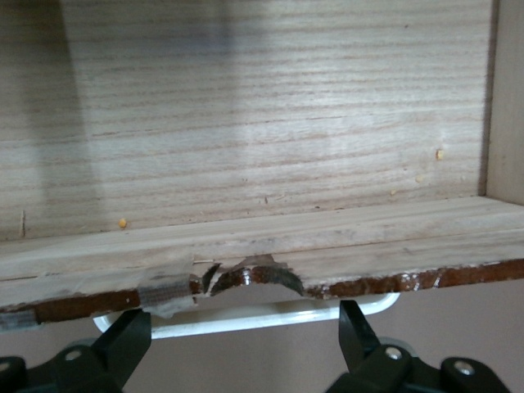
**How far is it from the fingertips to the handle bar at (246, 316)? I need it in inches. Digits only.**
0.9

